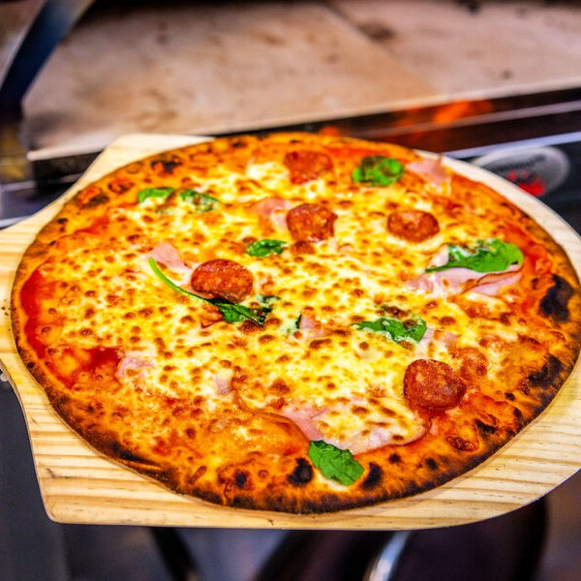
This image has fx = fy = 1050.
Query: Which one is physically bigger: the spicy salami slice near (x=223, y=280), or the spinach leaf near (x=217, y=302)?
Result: The spinach leaf, in real size.
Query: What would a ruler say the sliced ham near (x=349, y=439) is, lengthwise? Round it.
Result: I'd put the sliced ham near (x=349, y=439) at 3 inches.
